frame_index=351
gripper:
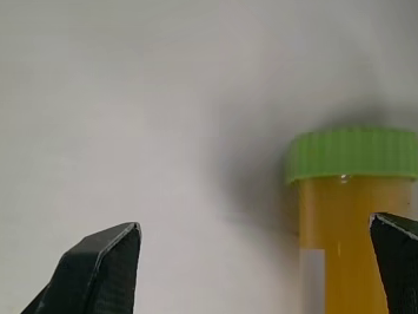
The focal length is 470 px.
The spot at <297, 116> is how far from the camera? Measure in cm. 14.8
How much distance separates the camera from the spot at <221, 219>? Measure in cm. 14.7
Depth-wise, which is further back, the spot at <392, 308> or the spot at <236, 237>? spot at <236, 237>
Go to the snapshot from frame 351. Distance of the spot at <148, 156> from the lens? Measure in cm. 15.2
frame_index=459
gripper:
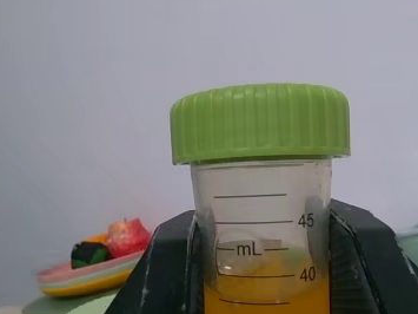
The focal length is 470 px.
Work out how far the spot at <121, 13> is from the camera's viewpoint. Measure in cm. 77.2
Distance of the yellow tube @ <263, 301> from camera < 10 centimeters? Yes
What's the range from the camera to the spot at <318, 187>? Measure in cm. 8.2
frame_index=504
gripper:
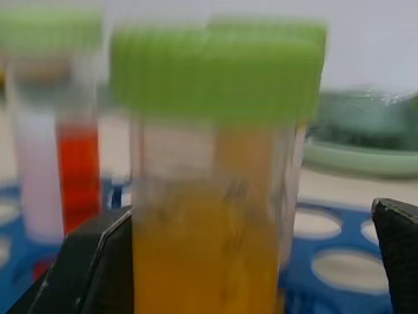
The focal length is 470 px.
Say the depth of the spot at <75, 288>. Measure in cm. 6.4
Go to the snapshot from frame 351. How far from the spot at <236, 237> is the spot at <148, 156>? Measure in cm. 3.9
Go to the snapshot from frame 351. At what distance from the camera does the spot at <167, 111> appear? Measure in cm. 15.4
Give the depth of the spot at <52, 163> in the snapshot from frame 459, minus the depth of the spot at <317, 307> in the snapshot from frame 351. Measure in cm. 75.5
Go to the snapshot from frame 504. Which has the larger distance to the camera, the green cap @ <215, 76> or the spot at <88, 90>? spot at <88, 90>
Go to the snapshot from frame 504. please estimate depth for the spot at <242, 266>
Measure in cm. 7.4
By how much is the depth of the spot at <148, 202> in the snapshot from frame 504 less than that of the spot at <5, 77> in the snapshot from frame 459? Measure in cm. 84.4
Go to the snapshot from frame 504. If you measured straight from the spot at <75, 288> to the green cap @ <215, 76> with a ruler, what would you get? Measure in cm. 3.6
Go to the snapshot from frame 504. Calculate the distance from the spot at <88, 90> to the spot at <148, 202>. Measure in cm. 9.1
